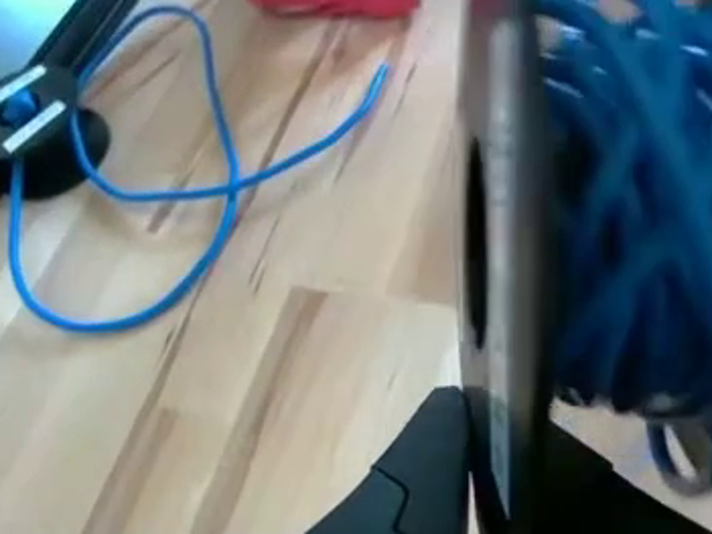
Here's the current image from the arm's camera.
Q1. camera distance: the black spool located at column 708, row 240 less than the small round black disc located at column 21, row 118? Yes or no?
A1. Yes

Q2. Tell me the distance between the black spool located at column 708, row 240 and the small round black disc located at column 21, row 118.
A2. About 369 mm

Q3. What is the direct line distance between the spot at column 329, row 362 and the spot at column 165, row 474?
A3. About 81 mm

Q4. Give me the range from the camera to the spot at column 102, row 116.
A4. About 404 mm

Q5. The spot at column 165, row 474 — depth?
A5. About 267 mm

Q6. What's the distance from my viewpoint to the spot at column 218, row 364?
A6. About 292 mm

